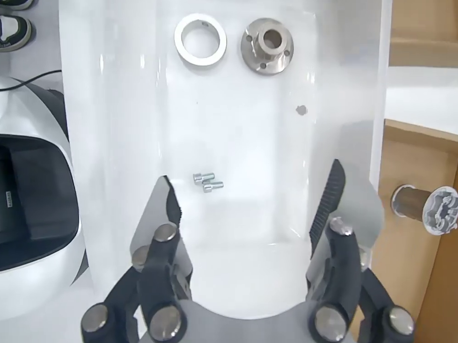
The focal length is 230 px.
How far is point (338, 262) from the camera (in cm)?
7.4
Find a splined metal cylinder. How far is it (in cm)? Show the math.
Position in the image: (429, 204)
Opposite edges: (426, 230), (427, 190)
Span in the image = √((427 − 426)² + (230 − 190)²) = 40 px
True span ≈ 4.5 cm
Distance = focal length × true span / span in the image = 230 × 4.5 / 40 = 25.9 cm
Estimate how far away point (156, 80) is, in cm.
22.5
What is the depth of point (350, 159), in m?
0.198
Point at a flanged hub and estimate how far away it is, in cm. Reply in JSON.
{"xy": [268, 47], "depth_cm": 21.8}
